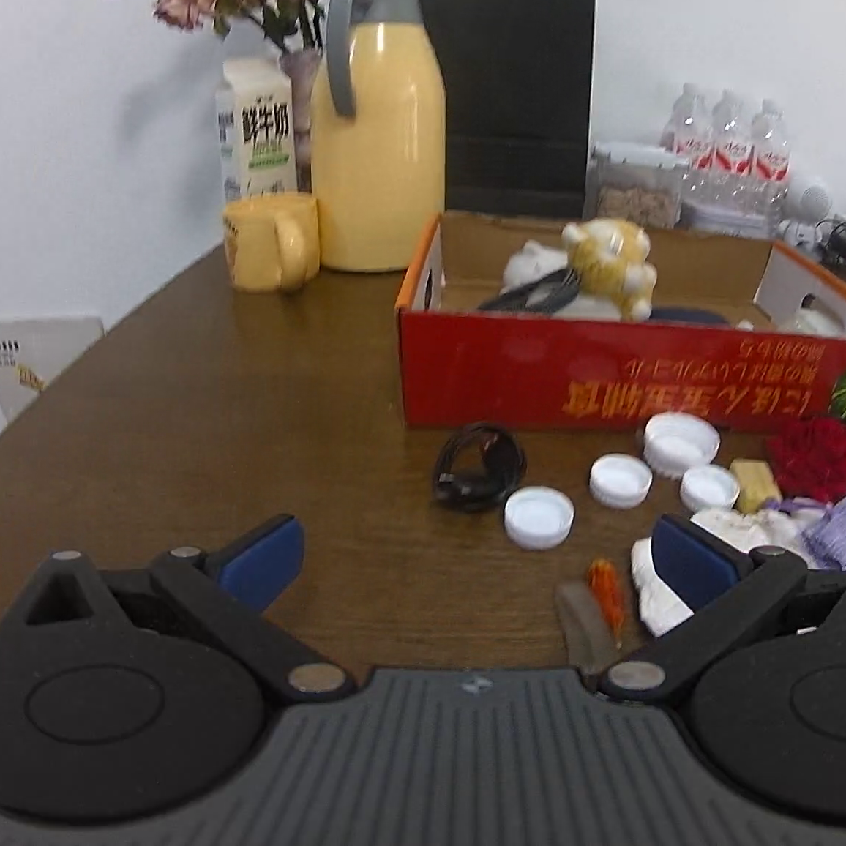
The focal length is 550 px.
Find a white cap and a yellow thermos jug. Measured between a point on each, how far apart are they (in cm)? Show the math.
White cap: at (539, 517), depth ≈ 23.0 cm
Yellow thermos jug: at (380, 137), depth ≈ 46.8 cm
Offset across the image ≈ 31.1 cm
Depth offset = 46.8 - 23.0 = 23.8 cm
Straight-line distance = √(offset across the image² + depth offset²) = √(31.1² + 23.8²) = 39.2 cm
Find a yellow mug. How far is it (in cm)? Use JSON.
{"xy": [271, 244], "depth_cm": 45.9}
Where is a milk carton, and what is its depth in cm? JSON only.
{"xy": [257, 129], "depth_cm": 52.8}
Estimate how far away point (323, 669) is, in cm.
6.1
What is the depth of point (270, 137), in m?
0.543
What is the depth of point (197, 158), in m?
0.700
